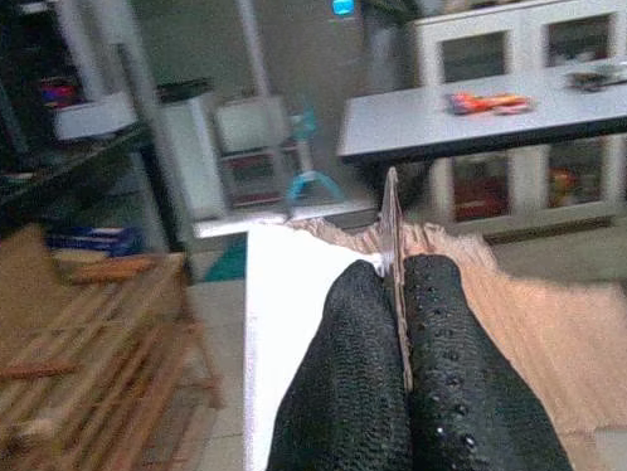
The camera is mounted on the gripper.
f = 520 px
[request] hey which is further back, the surface at (18, 117) or the surface at (273, 323)
[reply] The surface at (18, 117).
[request] How far off is the surface at (312, 232) from whoever took this picture? [inches]
[reply] 5.8 inches.
[request] Is it the surface at (287, 320) or the surface at (30, 423) that's farther from the camera?
[reply] The surface at (30, 423).
[request] how far away is the surface at (18, 117) from the surface at (16, 119)
[inches]
[reply] 0.3 inches.
